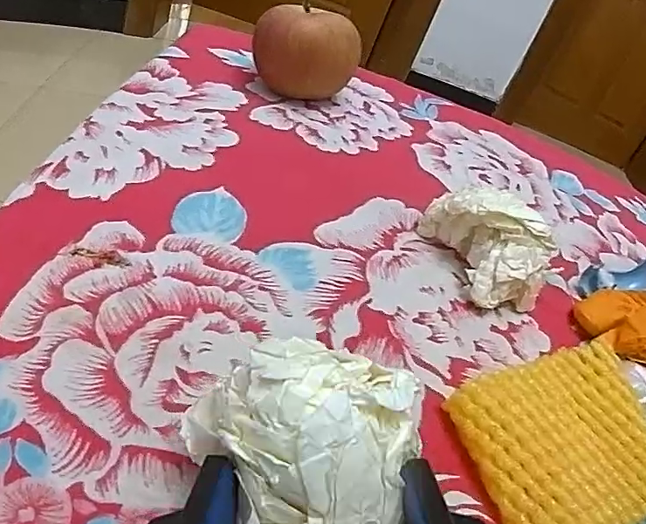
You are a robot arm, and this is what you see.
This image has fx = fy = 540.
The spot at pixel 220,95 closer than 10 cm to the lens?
no
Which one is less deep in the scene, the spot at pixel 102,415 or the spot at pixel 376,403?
spot at pixel 376,403
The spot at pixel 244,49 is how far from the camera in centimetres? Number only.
39.3
